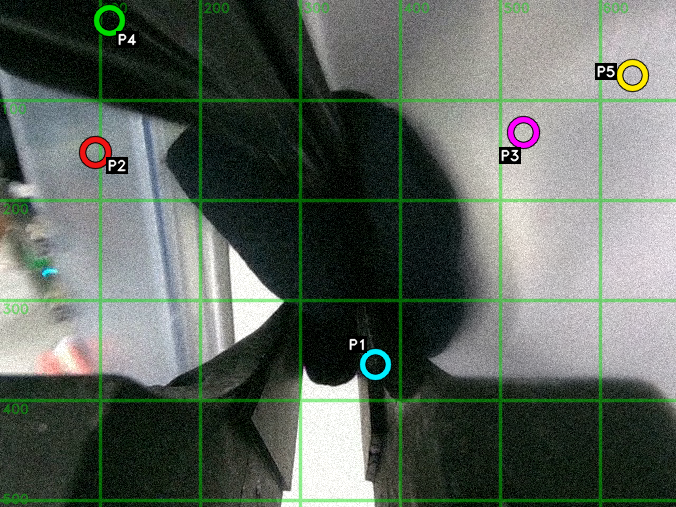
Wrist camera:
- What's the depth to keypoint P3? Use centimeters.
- approx. 10.3 centimetres
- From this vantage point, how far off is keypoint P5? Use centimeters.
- approx. 8.4 centimetres
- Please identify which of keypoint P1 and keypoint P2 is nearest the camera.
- keypoint P1
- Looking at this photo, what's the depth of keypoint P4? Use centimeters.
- approx. 7.7 centimetres
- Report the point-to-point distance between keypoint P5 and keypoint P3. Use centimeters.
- approx. 2.4 centimetres
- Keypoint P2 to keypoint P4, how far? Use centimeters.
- approx. 32.5 centimetres
